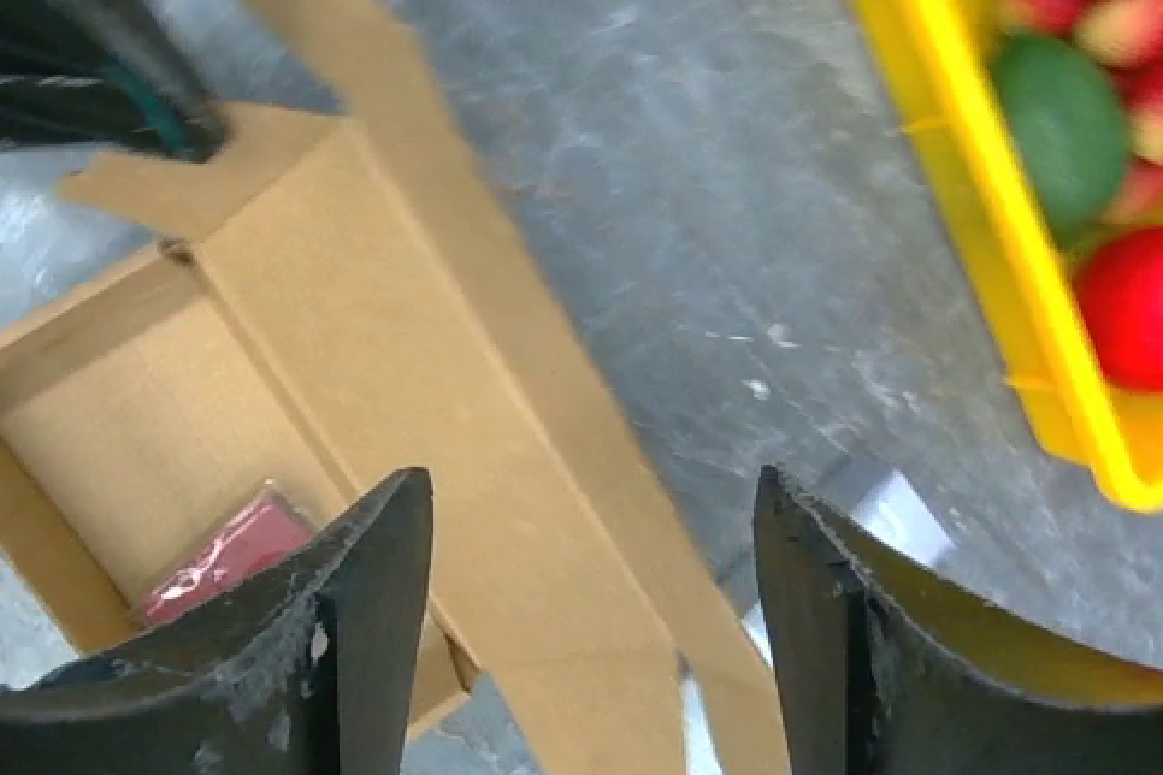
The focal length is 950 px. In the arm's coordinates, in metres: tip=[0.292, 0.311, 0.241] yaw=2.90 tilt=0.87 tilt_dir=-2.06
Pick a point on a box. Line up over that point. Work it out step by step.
Box: pixel (338, 318)
Going straight down, the gripper lands at: (476, 426)
Offset right in the image ≈ -0.036 m
Offset up in the image ≈ 0.030 m
Image right, in the arm's axes = (cos(yaw), sin(yaw)) = (cos(2.90), sin(2.90)) = (-0.971, 0.239)
Image up, in the arm's axes = (-sin(yaw), cos(yaw)) = (-0.239, -0.971)
Move = offset right * image right + offset up * image up = -0.036 * (-0.971, 0.239) + 0.030 * (-0.239, -0.971) = (0.028, -0.038) m
Goal = tip + move = (0.292, 0.311) + (0.028, -0.038) = (0.320, 0.273) m
Length of the move = sqrt(0.028^2 + (-0.038)^2) = 0.047 m
Lined up before the move (within 0.02 m)? 0.047 >= 0.02, so no
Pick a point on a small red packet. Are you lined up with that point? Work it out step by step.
Small red packet: pixel (263, 533)
Going straight down, the gripper lands at: (476, 426)
Offset right in the image ≈ -0.063 m
Offset up in the image ≈ -0.046 m
Image right, in the arm's axes = (cos(yaw), sin(yaw)) = (cos(2.90), sin(2.90)) = (-0.971, 0.239)
Image up, in the arm's axes = (-sin(yaw), cos(yaw)) = (-0.239, -0.971)
Move = offset right * image right + offset up * image up = -0.063 * (-0.971, 0.239) + (-0.046) * (-0.239, -0.971) = (0.072, 0.030) m
Goal = tip + move = (0.292, 0.311) + (0.072, 0.030) = (0.364, 0.341) m
Length of the move = sqrt(0.072^2 + 0.030^2) = 0.078 m
Lined up (within 0.02 m)? 0.078 >= 0.02, so no
